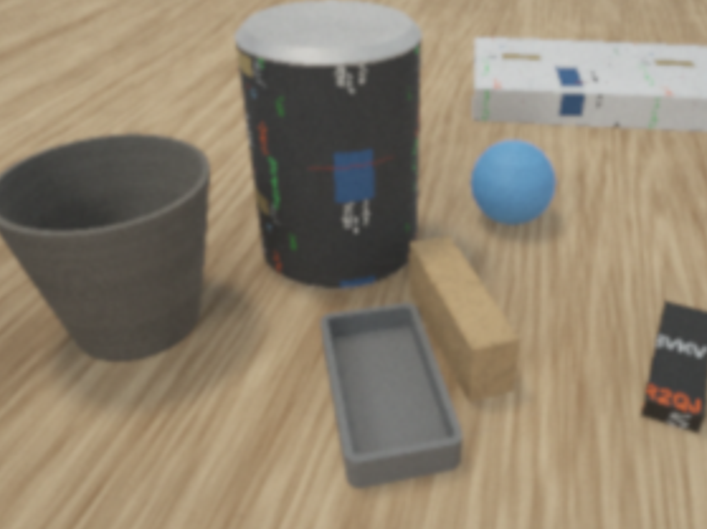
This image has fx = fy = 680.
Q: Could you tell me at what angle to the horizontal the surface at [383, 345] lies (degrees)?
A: 0
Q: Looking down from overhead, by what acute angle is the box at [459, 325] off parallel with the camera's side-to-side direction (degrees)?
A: 76
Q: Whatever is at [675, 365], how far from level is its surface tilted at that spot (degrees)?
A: 0
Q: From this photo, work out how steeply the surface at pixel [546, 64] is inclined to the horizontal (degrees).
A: 0
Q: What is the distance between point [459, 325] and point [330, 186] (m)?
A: 0.075
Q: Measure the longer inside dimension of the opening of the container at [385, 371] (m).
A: 0.067
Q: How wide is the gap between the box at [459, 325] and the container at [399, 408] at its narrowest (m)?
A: 0.006
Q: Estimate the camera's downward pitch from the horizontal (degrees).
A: 36
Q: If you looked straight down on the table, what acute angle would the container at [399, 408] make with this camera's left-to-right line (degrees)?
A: 81
